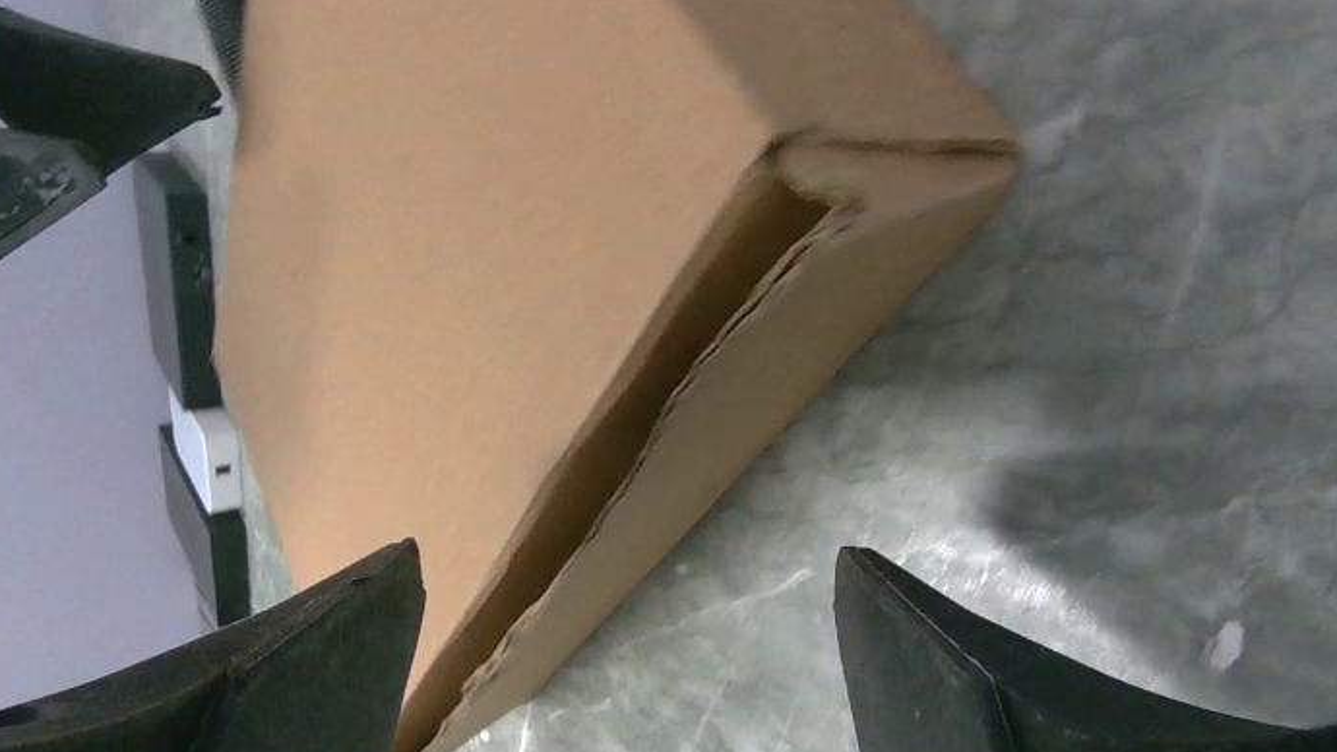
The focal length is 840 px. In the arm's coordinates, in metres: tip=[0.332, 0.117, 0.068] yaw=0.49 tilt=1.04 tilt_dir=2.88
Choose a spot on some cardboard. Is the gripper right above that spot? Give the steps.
Cardboard: pixel (597, 206)
Going straight down, the gripper lands at: (836, 503)
Error right in the image ≈ 0.003 m
Error up in the image ≈ 0.059 m
Image right, in the arm's axes = (cos(yaw), sin(yaw)) = (cos(0.49), sin(0.49)) = (0.882, 0.471)
Image up, in the arm's axes = (-sin(yaw), cos(yaw)) = (-0.471, 0.882)
Move = error right × image right + error up × image up = 0.003 × (0.882, 0.471) + 0.059 × (-0.471, 0.882) = (-0.025, 0.053) m
New position = tip + move = (0.332, 0.117) + (-0.025, 0.053) = (0.307, 0.170) m
Distance to move = √((-0.025)² + 0.053²) = 0.059 m
Lined up (within 0.02 m)? 0.059 ≥ 0.02, so no
